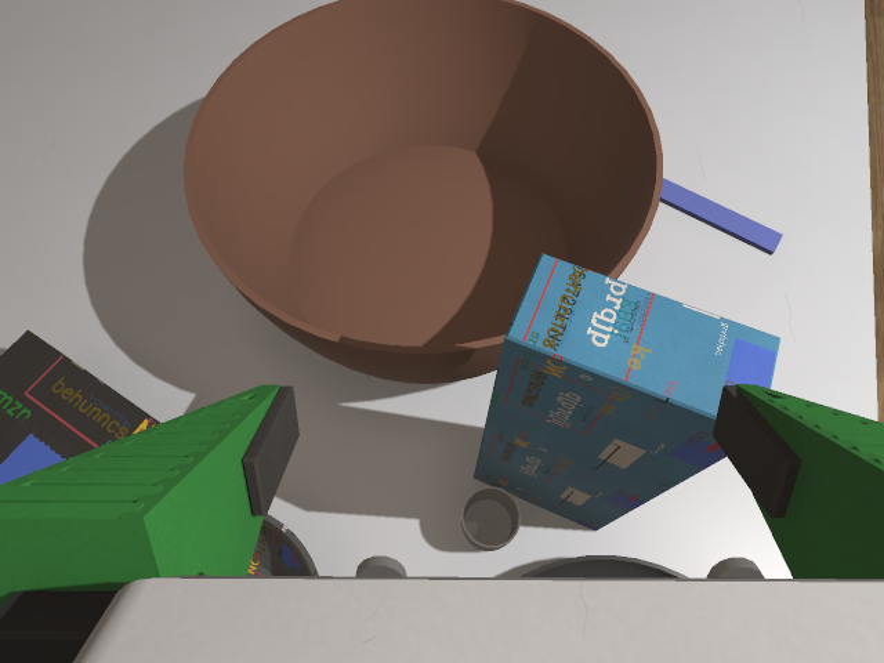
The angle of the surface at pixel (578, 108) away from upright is 12°.
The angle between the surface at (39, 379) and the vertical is 90°.
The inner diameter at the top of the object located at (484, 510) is 3cm.
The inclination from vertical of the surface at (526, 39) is 8°.
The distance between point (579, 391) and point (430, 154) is 30cm.
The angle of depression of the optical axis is 64°.
